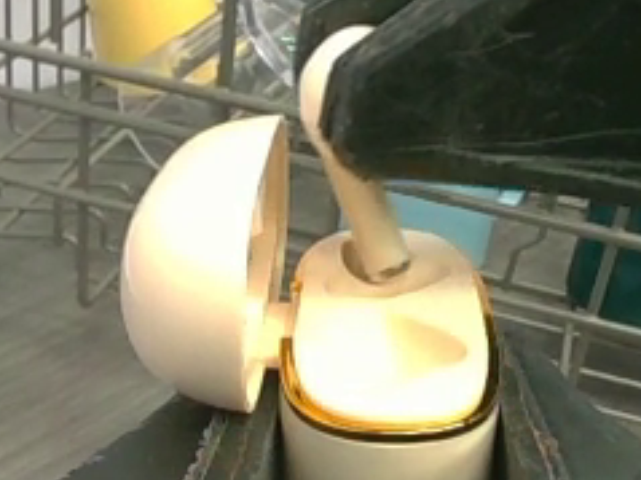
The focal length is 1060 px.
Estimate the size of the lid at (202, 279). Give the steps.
Physical span ≈ 2.7 cm
Edge pixels: (199, 399), (207, 131)
Apparent span = √((207 - 199)² + (399 - 131)²) = 268 px
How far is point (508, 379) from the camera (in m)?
0.11
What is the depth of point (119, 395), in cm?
47.3
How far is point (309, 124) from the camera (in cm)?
12.3
